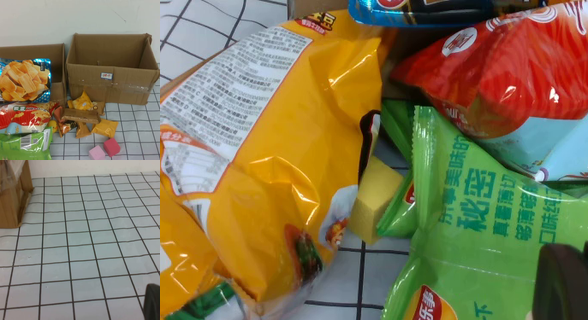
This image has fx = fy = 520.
Q: Work out which of the yellow cube seen at x=374, y=205 and the spot at x=293, y=168 is closer to the camera.
A: The spot at x=293, y=168
Q: Work out which of the yellow bag seen at x=250, y=177 and the spot at x=327, y=302 is closer to the camera.
A: The yellow bag seen at x=250, y=177
Q: Work out which of the spot at x=365, y=311 and the spot at x=578, y=126 is closer to the camera.
A: The spot at x=578, y=126
Q: Work out which of the spot at x=470, y=177 and the spot at x=238, y=55 is closer to the camera.
A: The spot at x=470, y=177
